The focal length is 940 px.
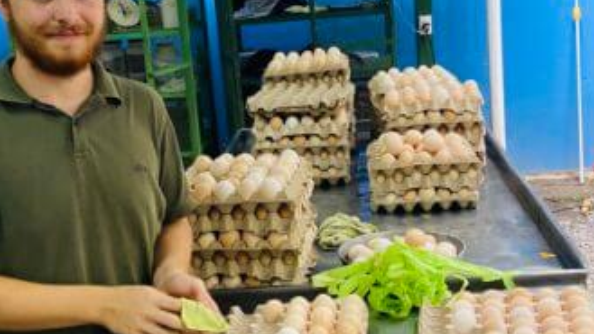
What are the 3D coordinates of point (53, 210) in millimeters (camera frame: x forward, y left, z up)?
(2482, 648, -115)

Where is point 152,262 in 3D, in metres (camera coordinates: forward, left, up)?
(2.76, 0.43, -0.28)

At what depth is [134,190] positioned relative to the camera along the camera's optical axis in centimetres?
261

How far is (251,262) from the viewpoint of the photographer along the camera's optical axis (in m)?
3.64

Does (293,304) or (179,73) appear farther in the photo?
(179,73)

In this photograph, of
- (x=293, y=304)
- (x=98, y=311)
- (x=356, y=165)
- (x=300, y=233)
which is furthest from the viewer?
(x=356, y=165)

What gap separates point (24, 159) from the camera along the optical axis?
2.48m

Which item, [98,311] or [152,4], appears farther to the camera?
[152,4]

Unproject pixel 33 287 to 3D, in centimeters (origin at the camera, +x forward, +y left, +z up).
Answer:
(234, 66, -30)

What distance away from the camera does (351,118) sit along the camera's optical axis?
5.66 meters

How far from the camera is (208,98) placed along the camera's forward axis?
10596 millimetres

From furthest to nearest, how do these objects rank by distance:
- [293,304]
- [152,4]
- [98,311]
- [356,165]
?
[152,4] > [356,165] > [293,304] > [98,311]

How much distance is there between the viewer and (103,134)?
2.60 meters

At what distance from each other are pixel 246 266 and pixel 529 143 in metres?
7.38

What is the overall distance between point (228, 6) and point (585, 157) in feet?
14.2

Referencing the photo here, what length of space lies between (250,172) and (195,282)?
1.28m

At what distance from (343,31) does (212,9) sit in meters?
1.53

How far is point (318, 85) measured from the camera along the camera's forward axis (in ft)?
18.3

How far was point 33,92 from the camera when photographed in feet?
8.38

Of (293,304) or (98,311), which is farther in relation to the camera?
(293,304)

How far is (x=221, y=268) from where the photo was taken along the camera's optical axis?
12.0ft

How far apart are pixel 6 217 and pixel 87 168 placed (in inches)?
9.9

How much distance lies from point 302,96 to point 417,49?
180 inches
